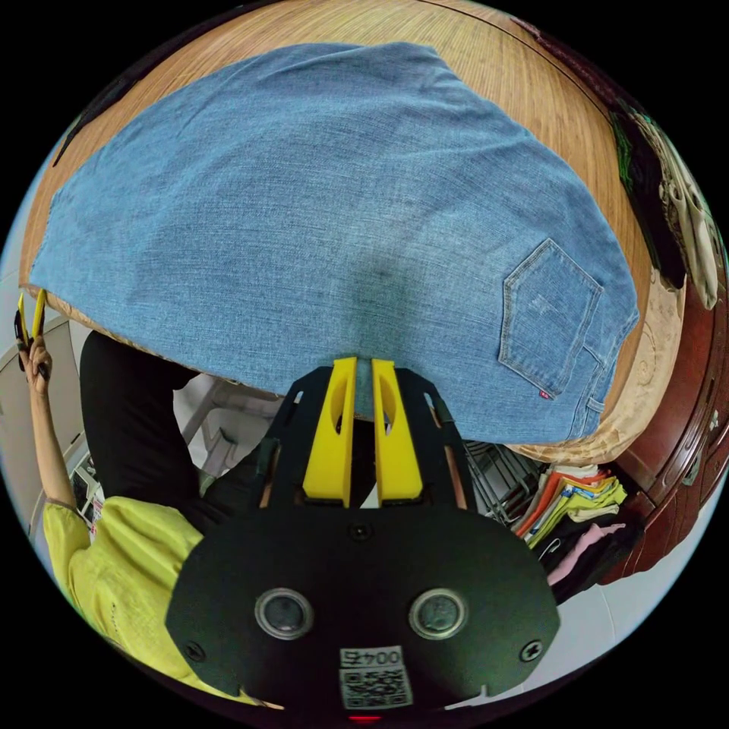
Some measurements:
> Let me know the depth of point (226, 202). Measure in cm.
9.9 centimeters
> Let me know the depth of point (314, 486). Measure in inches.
2.4 inches
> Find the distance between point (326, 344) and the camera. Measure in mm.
158 millimeters
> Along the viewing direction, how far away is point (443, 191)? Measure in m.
0.109 meters
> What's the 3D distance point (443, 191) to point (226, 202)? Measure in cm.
14.9 centimeters
